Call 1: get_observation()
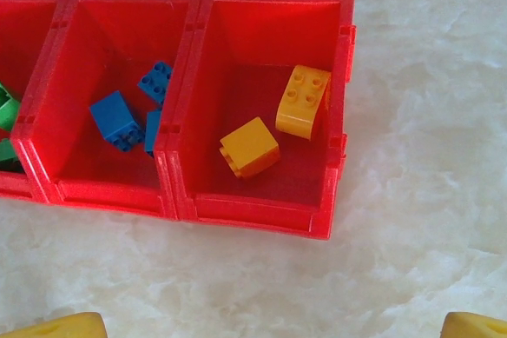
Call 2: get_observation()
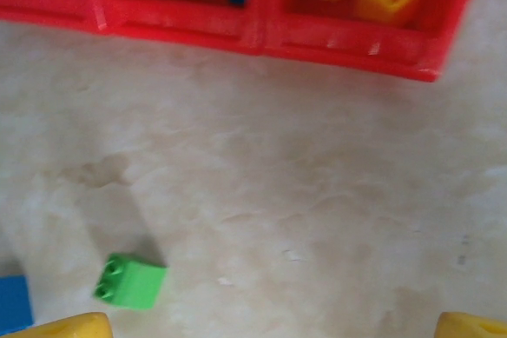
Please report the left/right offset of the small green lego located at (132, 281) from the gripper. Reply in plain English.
The side offset from the fingertips to the small green lego located at (132, 281) works out to 9.4 cm to the left.

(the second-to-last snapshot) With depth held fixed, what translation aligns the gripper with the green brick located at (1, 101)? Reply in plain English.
Lining the jaws up with the green brick located at (1, 101) requires a translation of 25.4 cm to the left and 1.9 cm up.

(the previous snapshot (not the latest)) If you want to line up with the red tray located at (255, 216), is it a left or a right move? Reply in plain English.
In the photo, the red tray located at (255, 216) is found to the left of the gripper.

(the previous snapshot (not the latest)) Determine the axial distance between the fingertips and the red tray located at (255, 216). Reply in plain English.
The remaining forward travel before the fingers are even with the red tray located at (255, 216) is 16.0 cm.

